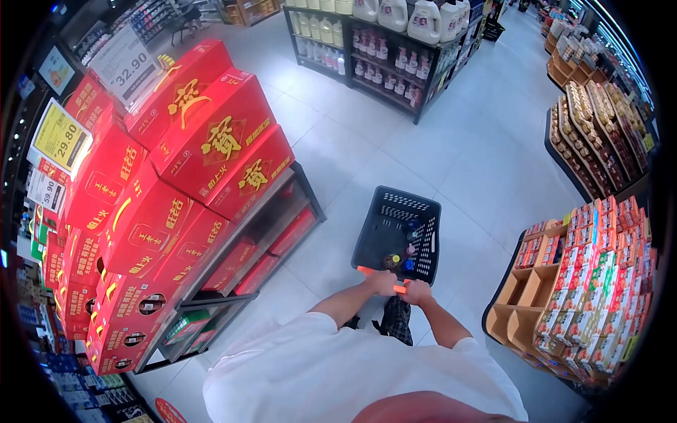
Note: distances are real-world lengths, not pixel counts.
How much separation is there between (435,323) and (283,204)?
74.6 centimetres

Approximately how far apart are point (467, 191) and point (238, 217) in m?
1.778

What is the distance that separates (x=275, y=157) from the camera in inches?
28.61

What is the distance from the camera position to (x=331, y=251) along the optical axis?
1477 mm

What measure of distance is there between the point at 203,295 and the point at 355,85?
2.162m

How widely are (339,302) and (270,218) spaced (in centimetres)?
58.1

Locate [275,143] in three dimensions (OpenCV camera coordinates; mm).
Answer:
(-185, -182, 677)

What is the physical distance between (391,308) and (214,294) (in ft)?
3.325

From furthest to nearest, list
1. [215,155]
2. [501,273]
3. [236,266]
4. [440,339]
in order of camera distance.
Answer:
[501,273], [236,266], [215,155], [440,339]

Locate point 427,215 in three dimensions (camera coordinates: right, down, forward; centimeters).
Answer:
(54.3, 9.2, 117.2)

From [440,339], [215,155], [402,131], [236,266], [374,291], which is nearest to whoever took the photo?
[440,339]

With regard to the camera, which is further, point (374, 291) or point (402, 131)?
point (402, 131)

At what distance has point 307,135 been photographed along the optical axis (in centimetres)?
195.6

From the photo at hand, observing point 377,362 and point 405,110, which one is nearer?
point 377,362

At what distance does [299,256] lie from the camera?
1.530m

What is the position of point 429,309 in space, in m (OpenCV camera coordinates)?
(0.281, 0.319, 0.528)

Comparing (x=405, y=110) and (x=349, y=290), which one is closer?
(x=349, y=290)

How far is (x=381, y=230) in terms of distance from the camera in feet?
4.837

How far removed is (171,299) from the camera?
0.626 m

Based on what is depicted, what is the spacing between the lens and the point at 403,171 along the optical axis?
173.2 cm

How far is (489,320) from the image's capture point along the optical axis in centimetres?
110.7

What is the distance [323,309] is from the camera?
1.361ft

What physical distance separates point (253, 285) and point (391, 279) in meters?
0.974
